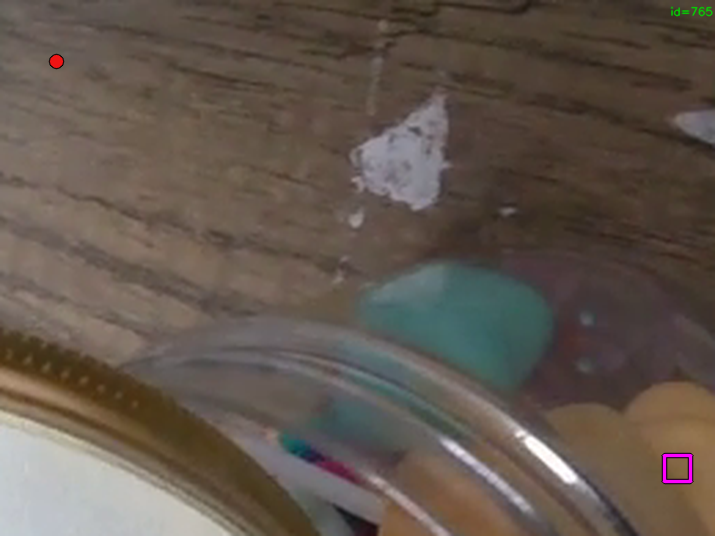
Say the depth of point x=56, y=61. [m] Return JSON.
{"value_m": 0.182}
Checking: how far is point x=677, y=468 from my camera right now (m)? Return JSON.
{"value_m": 0.107}
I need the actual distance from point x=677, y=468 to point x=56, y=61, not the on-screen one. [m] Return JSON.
{"value_m": 0.124}
